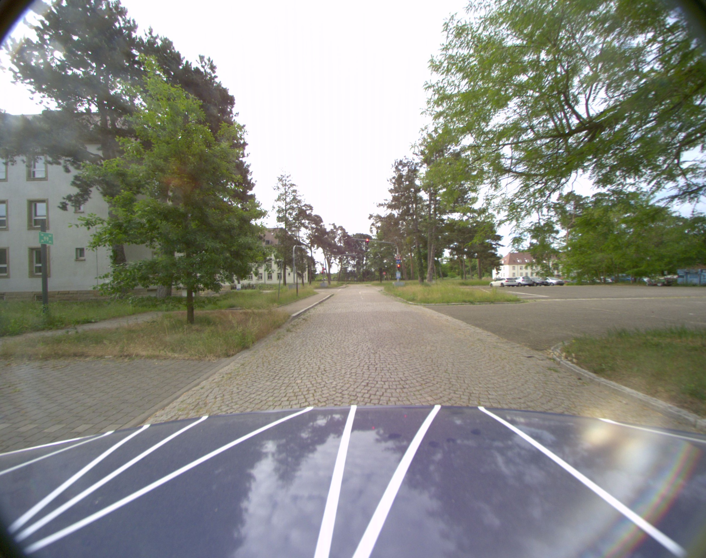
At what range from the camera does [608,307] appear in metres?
12.9

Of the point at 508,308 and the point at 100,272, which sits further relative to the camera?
the point at 100,272

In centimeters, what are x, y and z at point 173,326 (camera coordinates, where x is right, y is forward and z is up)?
(-597, 819, -148)

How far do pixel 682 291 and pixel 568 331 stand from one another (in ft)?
83.3

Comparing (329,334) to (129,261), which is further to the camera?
(129,261)

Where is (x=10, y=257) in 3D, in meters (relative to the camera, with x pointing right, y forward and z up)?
(-24.81, 17.90, 1.72)

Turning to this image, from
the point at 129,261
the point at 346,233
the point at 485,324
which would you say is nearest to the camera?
the point at 485,324

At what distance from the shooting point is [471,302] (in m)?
14.8

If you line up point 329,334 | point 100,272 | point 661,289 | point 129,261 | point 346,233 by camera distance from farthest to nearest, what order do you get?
point 346,233 → point 661,289 → point 129,261 → point 100,272 → point 329,334

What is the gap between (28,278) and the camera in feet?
58.8

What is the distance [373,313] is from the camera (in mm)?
11922

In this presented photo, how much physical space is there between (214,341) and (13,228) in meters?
24.8

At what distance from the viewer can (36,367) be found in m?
5.04

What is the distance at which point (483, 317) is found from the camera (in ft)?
33.8

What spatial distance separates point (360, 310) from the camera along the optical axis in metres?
13.2

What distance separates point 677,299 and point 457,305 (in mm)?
15124

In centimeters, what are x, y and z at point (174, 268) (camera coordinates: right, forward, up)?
(-488, 674, 35)

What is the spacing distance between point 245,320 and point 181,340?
194 cm

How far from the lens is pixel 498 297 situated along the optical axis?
1561 centimetres

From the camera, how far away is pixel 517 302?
14982 millimetres

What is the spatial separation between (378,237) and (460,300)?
50.9 meters

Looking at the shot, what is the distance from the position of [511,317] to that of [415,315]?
12.7ft

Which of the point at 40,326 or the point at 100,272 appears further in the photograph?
the point at 100,272
